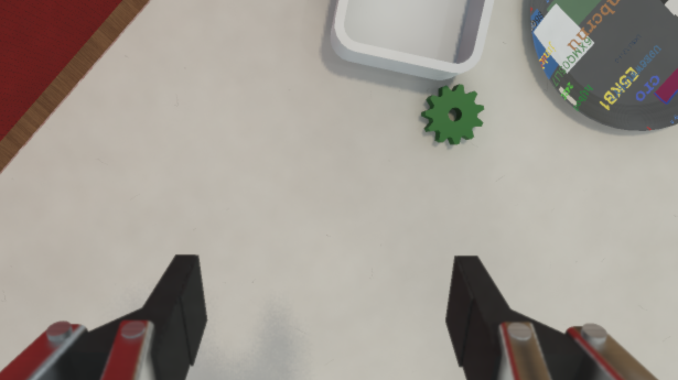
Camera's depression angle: 83 degrees
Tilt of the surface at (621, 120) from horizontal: 28 degrees
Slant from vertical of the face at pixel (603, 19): 90 degrees
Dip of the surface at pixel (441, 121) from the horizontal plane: 0 degrees
